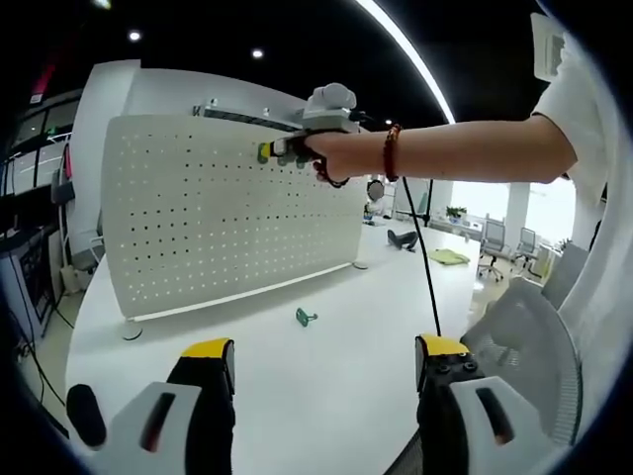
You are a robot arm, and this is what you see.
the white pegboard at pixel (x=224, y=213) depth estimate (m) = 0.368
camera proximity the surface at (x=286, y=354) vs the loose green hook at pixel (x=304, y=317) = surface at (x=286, y=354)
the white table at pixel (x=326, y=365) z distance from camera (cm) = 28.2
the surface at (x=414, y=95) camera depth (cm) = 283.4
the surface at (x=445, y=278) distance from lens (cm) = 66.7
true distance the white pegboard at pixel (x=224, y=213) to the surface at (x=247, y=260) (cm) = 12.0
